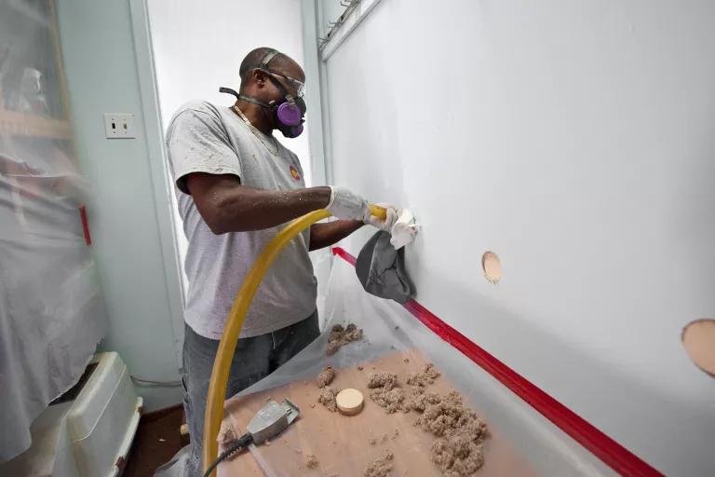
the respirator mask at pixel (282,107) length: 22 cm.
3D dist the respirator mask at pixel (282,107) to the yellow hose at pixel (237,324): 60 cm.
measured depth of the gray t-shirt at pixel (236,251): 103 cm.
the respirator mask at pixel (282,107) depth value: 111 cm.
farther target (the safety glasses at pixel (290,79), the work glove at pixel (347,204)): The safety glasses.
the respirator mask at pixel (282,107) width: 12 cm.
